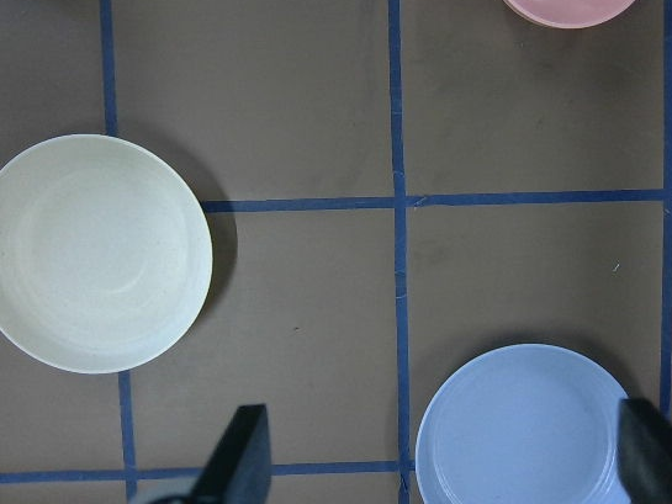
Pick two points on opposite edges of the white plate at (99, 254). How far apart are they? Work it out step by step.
Real size: about 20.2 cm
Edge pixels: (106, 136), (106, 372)
Size in the image = 372 - 136 = 236 px
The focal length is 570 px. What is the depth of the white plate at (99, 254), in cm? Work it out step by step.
Depth = focal length * real size / size in the image = 570 * 20.2 / 236 = 48.8 cm
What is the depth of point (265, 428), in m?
0.143
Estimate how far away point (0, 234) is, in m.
0.482
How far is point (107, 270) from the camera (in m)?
0.494
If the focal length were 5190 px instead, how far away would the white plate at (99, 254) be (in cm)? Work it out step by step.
Depth = focal length * real size / size in the image = 5190 * 20.2 / 236 = 444.2 cm
